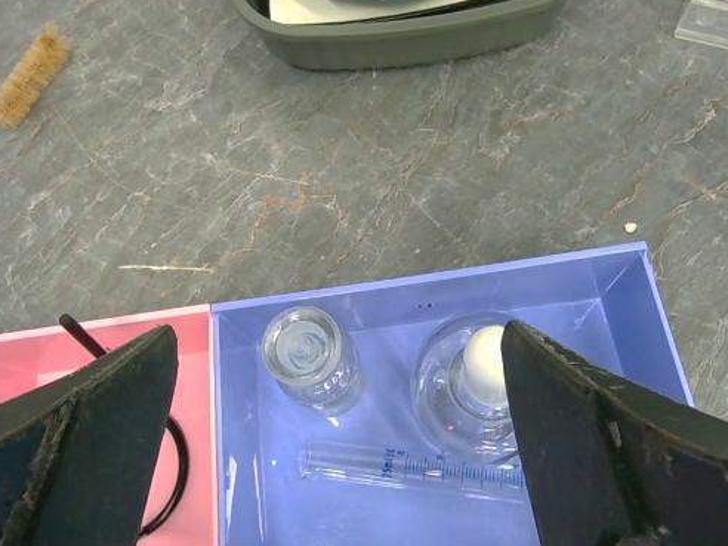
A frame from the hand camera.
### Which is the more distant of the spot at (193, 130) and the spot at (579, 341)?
Farther: the spot at (193, 130)

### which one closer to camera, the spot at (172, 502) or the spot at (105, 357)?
The spot at (105, 357) is closer to the camera.

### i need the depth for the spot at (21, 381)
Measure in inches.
I'd estimate 14.1 inches.

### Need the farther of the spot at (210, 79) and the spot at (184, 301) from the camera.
The spot at (210, 79) lies farther out.

